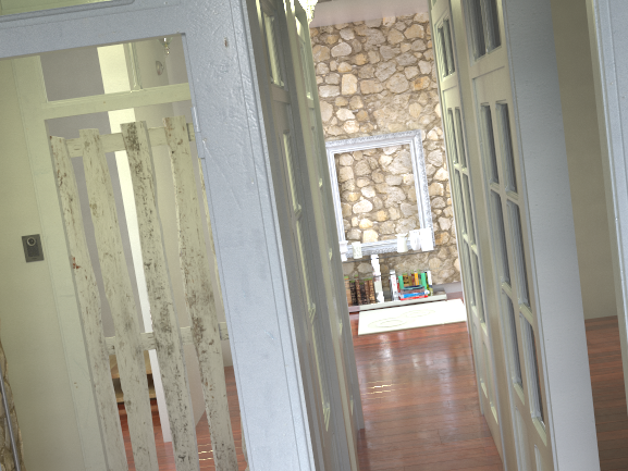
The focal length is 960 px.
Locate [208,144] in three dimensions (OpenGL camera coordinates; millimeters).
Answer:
(-205, 179, -1903)

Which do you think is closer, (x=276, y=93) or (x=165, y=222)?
(x=276, y=93)

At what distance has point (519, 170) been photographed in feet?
10.2

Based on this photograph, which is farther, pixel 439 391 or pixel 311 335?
pixel 439 391

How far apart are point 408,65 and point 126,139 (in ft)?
19.1

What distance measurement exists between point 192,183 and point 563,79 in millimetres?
4376

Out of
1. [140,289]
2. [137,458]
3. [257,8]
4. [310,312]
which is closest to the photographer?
[257,8]

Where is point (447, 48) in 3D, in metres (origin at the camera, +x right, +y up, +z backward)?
(0.75, 1.05, -5.38)

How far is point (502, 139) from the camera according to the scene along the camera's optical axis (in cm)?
361

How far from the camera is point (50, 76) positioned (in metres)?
8.34

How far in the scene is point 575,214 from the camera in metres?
8.21

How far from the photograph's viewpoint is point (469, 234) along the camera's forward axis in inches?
214

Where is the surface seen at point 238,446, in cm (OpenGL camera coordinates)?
(-49, -137, -627)

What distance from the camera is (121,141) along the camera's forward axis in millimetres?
4827

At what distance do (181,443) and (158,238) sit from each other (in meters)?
1.06

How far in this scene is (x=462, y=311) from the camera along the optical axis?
9305 mm

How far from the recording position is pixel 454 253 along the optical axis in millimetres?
10348

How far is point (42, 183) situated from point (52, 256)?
36 cm

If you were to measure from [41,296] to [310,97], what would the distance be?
2.06m

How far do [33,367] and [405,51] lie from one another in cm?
627

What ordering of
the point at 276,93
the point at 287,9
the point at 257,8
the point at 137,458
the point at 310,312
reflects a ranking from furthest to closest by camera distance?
the point at 137,458
the point at 287,9
the point at 310,312
the point at 276,93
the point at 257,8

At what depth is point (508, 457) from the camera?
484 centimetres

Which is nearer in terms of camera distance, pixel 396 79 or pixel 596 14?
pixel 596 14
